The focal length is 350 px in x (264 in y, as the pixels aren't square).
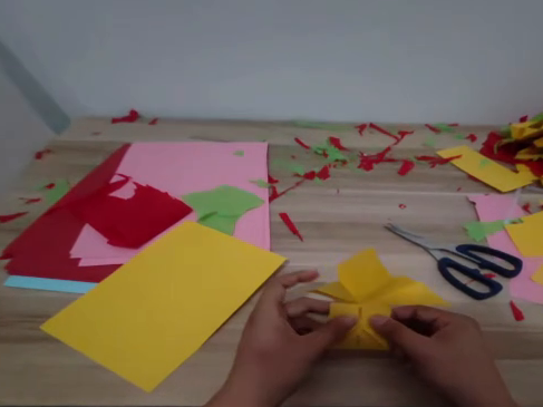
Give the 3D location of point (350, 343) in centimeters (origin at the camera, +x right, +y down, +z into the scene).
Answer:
(6.3, 15.0, 25.4)

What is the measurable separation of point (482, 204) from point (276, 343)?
385 mm

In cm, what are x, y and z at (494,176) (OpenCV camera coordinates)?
(32.9, -5.6, 50.1)

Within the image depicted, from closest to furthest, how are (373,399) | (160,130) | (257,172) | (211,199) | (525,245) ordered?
(373,399) < (525,245) < (211,199) < (257,172) < (160,130)

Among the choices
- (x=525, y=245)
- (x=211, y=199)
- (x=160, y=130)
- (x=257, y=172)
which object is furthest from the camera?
(x=160, y=130)

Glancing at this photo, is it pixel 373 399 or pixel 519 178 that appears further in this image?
pixel 519 178

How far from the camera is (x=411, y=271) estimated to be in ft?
1.182

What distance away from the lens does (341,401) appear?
0.262m

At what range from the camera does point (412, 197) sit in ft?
1.556

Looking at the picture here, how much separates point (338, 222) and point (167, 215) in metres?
0.211

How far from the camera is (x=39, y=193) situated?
54.6 cm

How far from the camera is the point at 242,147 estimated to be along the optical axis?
1.995ft

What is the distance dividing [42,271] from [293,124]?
0.474 metres

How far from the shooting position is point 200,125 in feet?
2.215

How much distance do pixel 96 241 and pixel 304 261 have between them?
9.54 inches

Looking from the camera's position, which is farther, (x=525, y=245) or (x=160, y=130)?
(x=160, y=130)

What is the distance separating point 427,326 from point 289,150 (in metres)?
0.430

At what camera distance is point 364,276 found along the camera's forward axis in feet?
0.820

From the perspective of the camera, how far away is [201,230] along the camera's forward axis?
0.438 metres

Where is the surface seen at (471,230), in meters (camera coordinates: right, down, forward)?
(0.250, 0.040, 0.408)

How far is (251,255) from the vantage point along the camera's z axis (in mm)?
390

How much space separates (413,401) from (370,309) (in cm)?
12.3

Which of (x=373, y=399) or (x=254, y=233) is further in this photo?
(x=254, y=233)
